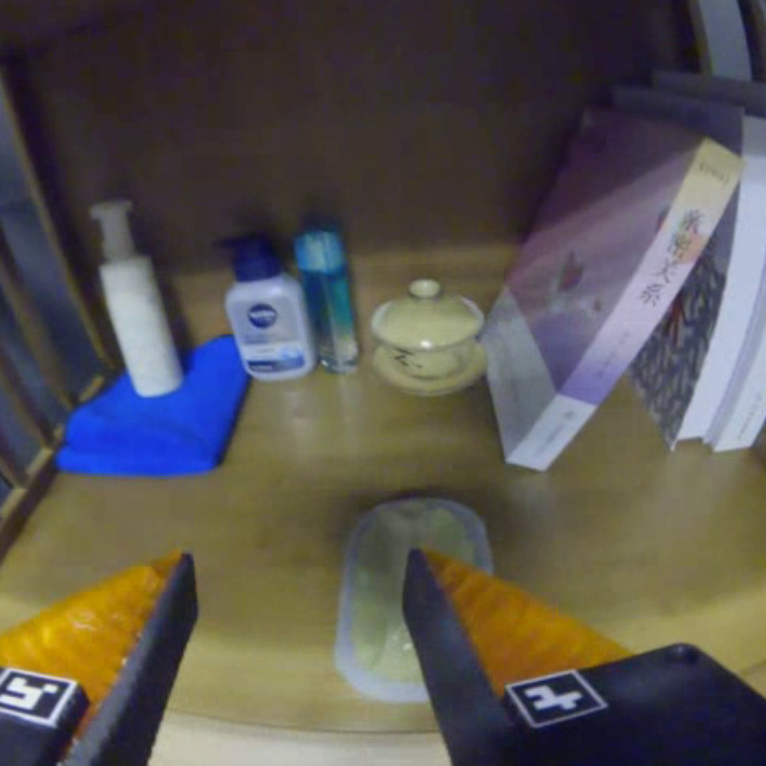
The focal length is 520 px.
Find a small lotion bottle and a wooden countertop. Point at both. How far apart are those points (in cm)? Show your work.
Small lotion bottle: pixel (269, 324), depth ≈ 39.1 cm
Wooden countertop: pixel (636, 525), depth ≈ 24.0 cm
Offset in the image plane ≈ 26.0 cm
Depth offset = 39.1 − 24.0 = 15.1 cm
Straight-line distance = √(offset in the image plane² + depth offset²) = √(26.0² + 15.1²) = 30.1 cm
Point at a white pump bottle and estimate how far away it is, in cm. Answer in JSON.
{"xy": [137, 316], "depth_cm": 39.1}
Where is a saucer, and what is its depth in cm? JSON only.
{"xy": [430, 383], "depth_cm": 37.0}
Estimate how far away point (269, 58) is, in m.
0.30
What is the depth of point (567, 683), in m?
0.06
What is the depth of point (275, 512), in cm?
30.6
